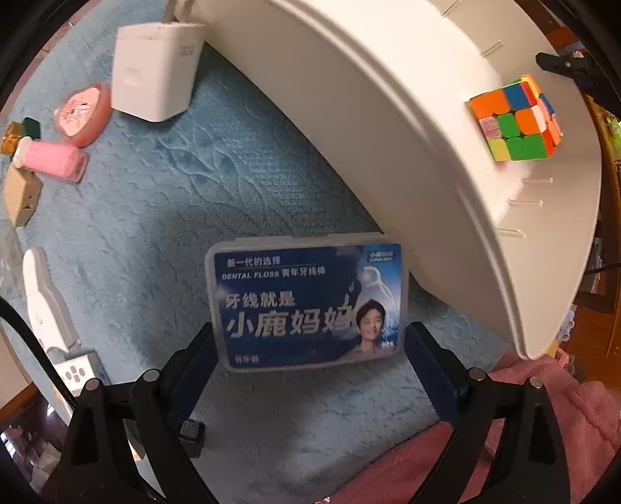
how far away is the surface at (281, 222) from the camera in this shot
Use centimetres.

Roughly 12.3cm.

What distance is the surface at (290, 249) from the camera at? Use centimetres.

It's roughly 9.2cm from the lens.

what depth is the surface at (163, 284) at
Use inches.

I'd estimate 4.6in.

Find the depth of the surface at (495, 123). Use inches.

I'd estimate 4.4in.

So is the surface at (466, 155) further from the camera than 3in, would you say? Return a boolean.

True

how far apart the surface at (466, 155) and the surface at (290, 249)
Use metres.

roughly 0.143m

